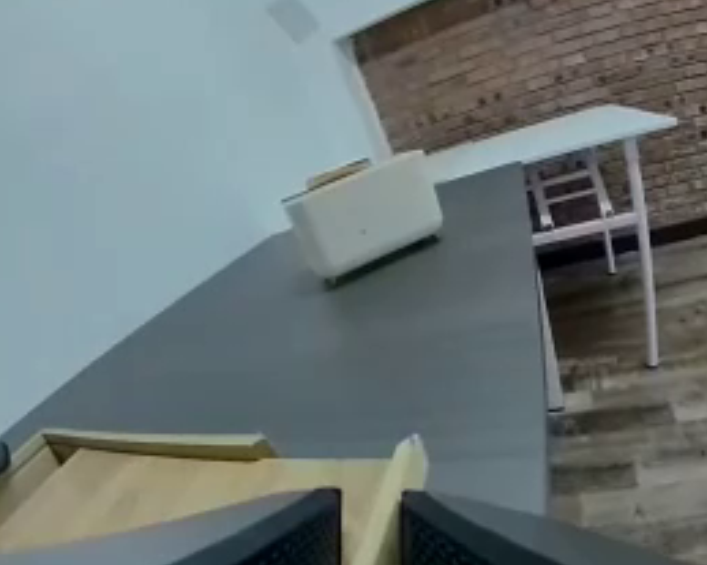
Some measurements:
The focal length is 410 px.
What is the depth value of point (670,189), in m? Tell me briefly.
I'd estimate 1.60 m.

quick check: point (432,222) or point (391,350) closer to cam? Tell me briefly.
Going with point (391,350).

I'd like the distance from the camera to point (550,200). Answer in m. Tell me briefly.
1.07 m.

